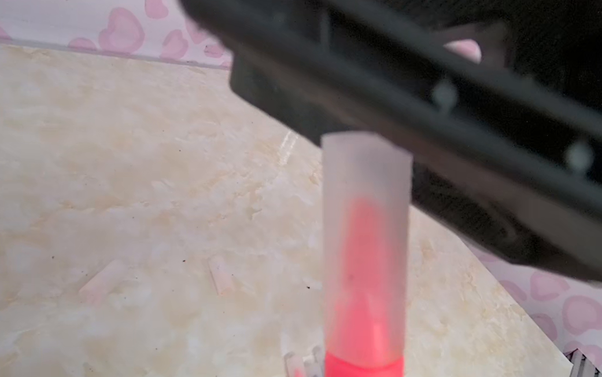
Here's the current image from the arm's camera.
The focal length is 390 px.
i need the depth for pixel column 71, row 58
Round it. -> Estimated at 0.53 meters.
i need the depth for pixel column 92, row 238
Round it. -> Estimated at 0.36 meters.
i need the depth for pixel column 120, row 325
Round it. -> Estimated at 0.32 meters.
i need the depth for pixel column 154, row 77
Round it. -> Estimated at 0.58 meters.
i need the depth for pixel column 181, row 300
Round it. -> Estimated at 0.35 meters.
